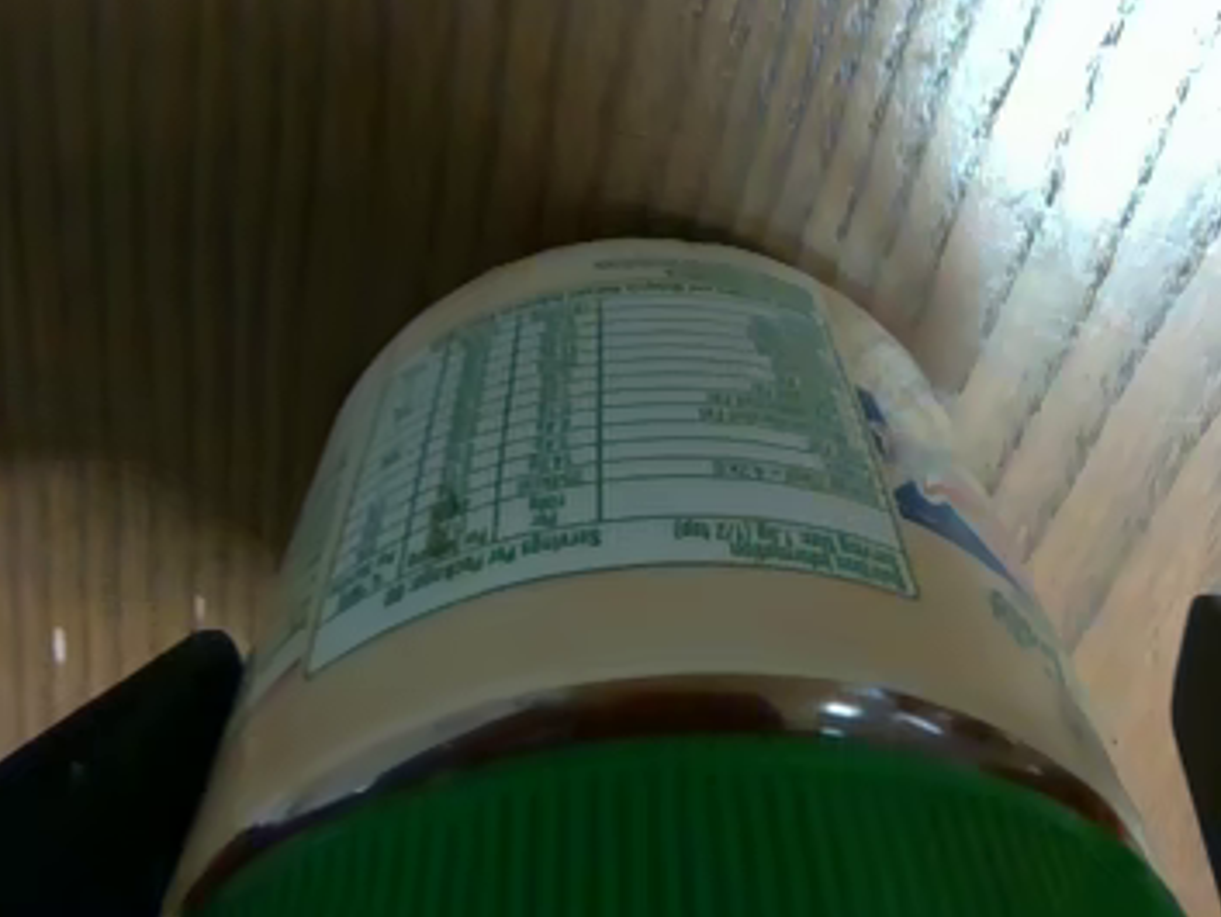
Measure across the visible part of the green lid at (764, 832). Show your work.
Real span ≈ 4.4 cm
Opposite edges: (298, 834), (1104, 831)
Apparent span = sqrt((1104 - 298)^2 + (834 - 831)^2) = 806 px
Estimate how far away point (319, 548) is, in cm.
8.4
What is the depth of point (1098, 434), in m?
0.129
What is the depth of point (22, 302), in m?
0.112
